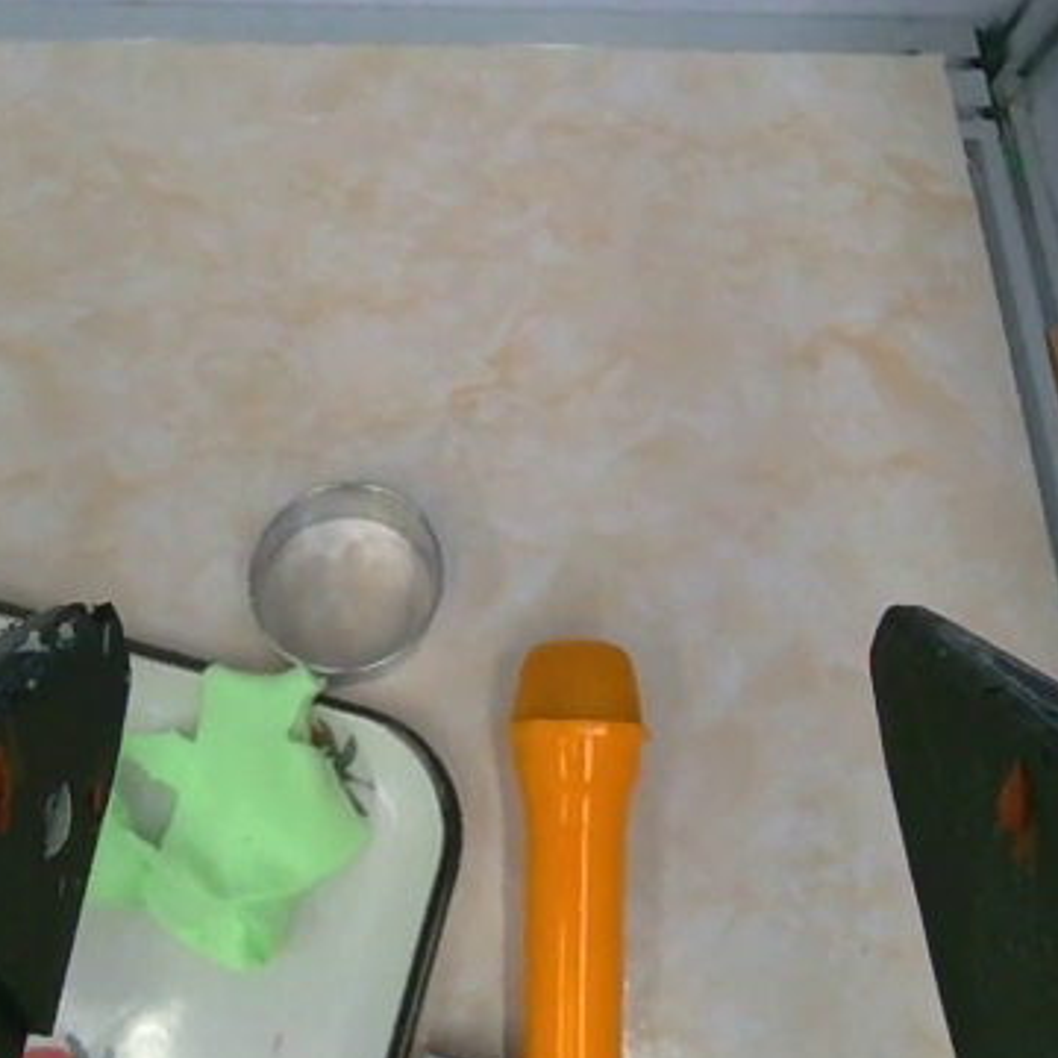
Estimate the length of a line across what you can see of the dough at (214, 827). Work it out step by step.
Physical size ≈ 8.5 cm
Endpoints: (147, 910), (313, 708)
Size in the image = √((313 − 147)² + (910 − 708)²) = 261 px
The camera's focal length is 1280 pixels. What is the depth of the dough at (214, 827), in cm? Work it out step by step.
Distance from the camera = focal length × physical size / size in the image = 1280 × 8.5 / 261 = 41.7 cm
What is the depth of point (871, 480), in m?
0.529
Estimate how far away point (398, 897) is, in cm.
45.0
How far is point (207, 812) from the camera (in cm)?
43.3
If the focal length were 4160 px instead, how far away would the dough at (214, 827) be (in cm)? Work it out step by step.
Distance from the camera = focal length × physical size / size in the image = 4160 × 8.5 / 261 = 135.5 cm
